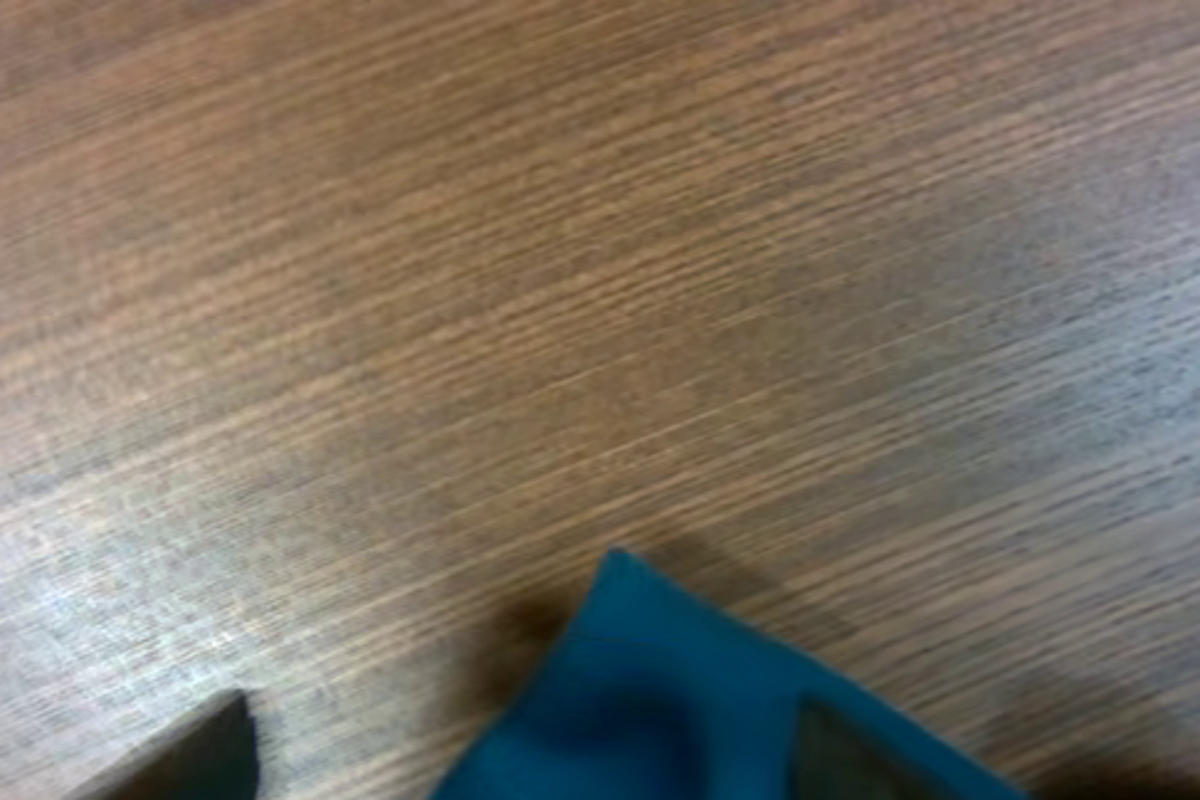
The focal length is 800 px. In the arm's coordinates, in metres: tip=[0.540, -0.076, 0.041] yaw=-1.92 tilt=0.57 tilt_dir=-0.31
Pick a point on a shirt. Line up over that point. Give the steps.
Shirt: at (630, 717)
Going straight down, the gripper lands at: (530, 667)
Gap right in the image: about 0.016 m
Gap up in the image: about -0.007 m
Image right, in the arm's axes = (cos(yaw), sin(yaw)) = (cos(-1.92), sin(-1.92)) = (-0.342, -0.940)
Image up, in the arm's axes = (-sin(yaw), cos(yaw)) = (0.940, -0.342)
Move = gap right * image right + gap up * image up = 0.016 * (-0.342, -0.940) + (-0.007) * (0.940, -0.342) = (-0.012, -0.013) m
Target = tip + move = (0.540, -0.076) + (-0.012, -0.013) = (0.528, -0.089) m
Length of the move = sqrt((-0.012)^2 + (-0.013)^2) = 0.018 m
Lined up already (within 0.02 m)? 0.018 < 0.02, so yes
